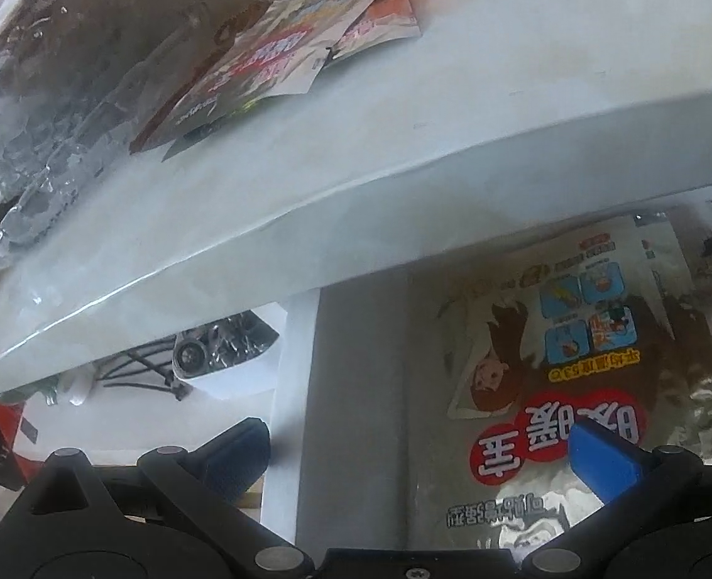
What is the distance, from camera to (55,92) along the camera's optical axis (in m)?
0.252

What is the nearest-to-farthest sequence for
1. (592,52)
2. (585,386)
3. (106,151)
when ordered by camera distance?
(592,52) → (585,386) → (106,151)

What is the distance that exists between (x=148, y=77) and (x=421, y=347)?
253 millimetres

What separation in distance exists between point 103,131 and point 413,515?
0.287 meters

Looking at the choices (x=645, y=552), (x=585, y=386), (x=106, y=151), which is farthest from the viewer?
(x=106, y=151)

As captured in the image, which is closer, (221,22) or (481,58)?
(481,58)

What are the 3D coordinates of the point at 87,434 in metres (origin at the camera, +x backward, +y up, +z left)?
(-0.409, -0.142, 0.280)

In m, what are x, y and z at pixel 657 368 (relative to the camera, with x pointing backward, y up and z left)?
(-0.153, -0.030, -0.116)

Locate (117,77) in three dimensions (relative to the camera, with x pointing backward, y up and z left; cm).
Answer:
(-28.2, 15.2, 17.6)

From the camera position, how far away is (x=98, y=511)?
67 millimetres

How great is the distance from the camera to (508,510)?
0.150 meters

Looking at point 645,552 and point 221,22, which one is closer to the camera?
point 645,552

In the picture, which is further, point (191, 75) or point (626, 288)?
point (191, 75)

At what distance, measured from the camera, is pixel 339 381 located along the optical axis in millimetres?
176

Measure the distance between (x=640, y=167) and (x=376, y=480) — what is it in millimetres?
143

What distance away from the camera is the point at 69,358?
21.0 centimetres

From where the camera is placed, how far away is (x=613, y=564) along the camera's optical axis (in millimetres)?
50

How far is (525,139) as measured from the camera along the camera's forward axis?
0.315 feet

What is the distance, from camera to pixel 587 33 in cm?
10.5

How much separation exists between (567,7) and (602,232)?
120 millimetres

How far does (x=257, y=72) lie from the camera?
195 millimetres

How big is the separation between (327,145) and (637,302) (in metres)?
0.139

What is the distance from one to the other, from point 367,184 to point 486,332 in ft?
0.381
